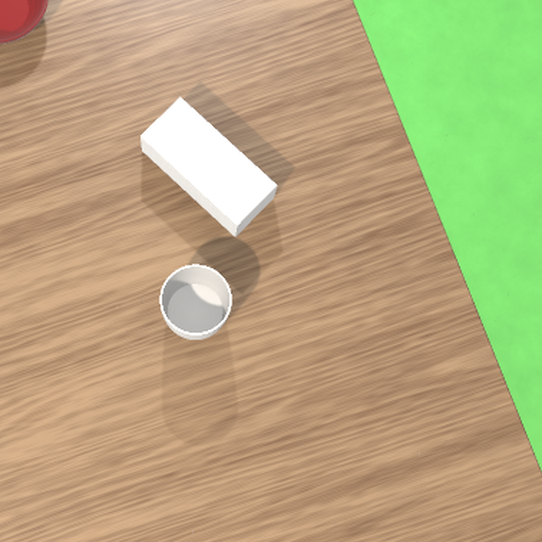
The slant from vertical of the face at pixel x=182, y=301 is 90 deg.
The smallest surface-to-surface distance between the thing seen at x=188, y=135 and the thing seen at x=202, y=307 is 5.8 cm.
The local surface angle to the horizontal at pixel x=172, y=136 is 0 deg.
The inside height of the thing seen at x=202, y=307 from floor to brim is 5.7 cm.
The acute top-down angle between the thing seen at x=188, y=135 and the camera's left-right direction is 43 deg.
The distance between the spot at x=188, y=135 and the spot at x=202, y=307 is 18.4 cm.
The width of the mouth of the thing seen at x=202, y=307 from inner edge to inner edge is 6.9 cm.
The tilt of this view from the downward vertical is 15 deg.
